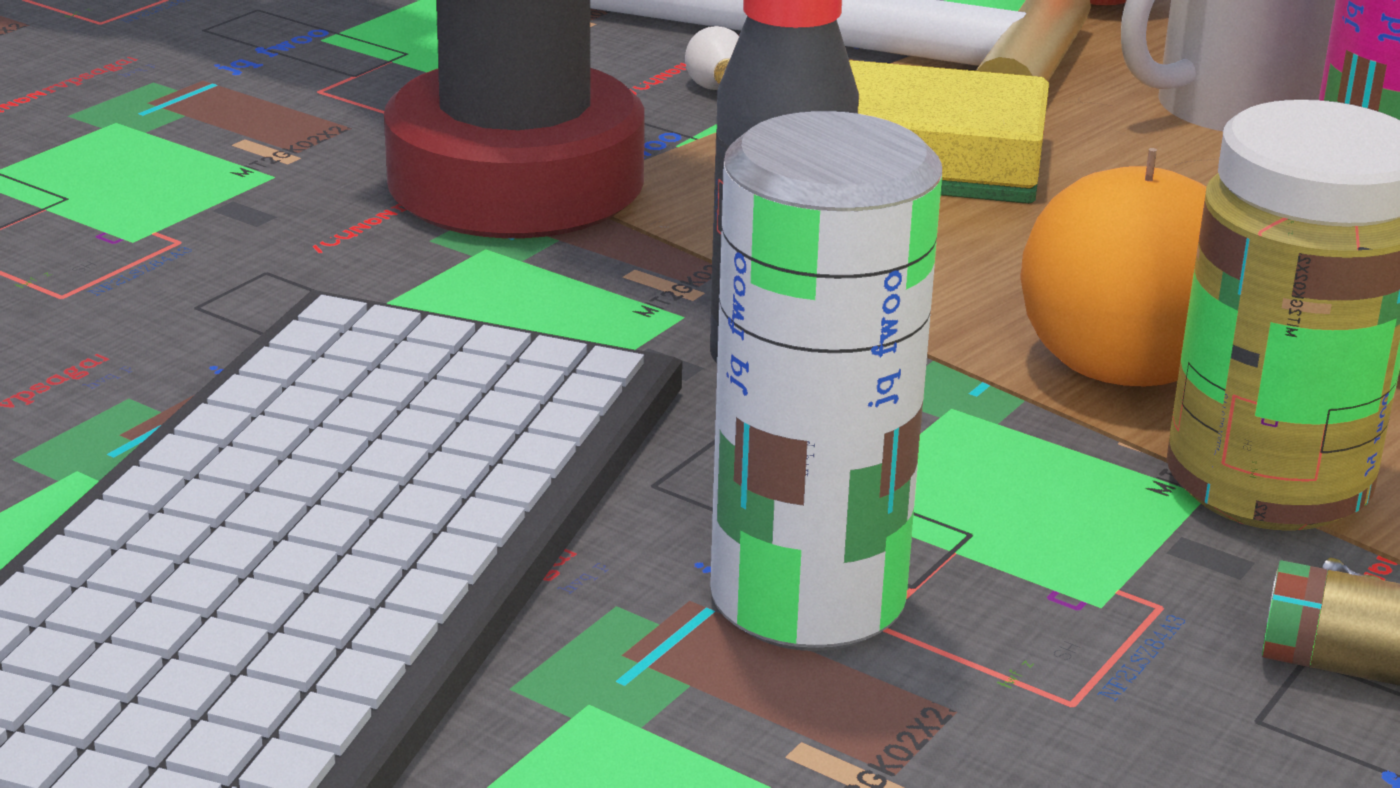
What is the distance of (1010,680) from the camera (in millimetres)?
581

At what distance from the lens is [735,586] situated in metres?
0.587

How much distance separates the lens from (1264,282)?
1.984 ft

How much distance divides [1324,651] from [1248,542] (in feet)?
0.230

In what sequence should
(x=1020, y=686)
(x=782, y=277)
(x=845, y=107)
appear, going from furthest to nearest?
(x=845, y=107) > (x=1020, y=686) > (x=782, y=277)

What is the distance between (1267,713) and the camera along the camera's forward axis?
1.875 feet

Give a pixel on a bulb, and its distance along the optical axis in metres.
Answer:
[710,55], 0.915 metres

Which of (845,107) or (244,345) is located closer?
(845,107)

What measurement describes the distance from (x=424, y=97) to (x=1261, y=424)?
345 millimetres

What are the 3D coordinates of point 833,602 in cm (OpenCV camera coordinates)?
(3.4, 5.4, 57.8)

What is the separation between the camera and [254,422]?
2.143 feet

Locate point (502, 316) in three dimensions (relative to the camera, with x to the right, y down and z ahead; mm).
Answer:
(-66, -26, 752)

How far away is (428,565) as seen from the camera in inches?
23.26

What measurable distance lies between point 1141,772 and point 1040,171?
0.362 metres

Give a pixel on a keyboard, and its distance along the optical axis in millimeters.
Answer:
(311, 551), 595 millimeters

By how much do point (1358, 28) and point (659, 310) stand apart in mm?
260

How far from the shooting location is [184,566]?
0.587 meters

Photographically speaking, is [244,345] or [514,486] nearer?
[514,486]

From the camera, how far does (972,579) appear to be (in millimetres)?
621
